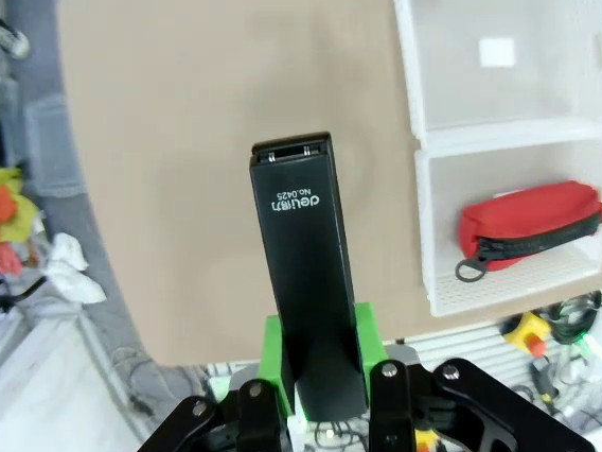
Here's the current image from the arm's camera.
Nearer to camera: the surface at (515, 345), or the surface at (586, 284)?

The surface at (586, 284)

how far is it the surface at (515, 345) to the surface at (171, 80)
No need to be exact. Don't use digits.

Thirty inches

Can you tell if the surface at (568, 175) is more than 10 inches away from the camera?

Yes

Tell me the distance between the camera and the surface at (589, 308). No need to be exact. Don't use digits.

Twenty-seven inches

